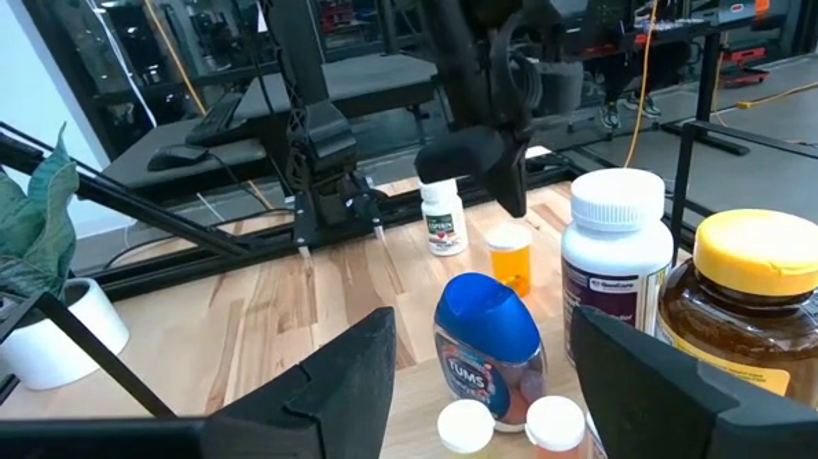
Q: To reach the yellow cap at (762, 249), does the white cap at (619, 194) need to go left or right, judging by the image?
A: right
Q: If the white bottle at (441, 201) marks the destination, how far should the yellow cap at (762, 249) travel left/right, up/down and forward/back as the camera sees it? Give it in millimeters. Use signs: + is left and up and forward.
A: 127, 55, 342
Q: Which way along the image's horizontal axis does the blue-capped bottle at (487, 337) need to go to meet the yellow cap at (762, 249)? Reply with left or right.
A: right
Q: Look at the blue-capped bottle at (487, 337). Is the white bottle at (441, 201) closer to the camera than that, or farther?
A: farther
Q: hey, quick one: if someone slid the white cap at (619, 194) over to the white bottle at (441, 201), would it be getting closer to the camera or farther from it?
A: farther
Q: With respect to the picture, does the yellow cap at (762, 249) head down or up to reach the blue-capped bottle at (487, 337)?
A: down
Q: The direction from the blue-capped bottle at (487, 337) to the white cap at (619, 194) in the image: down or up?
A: up
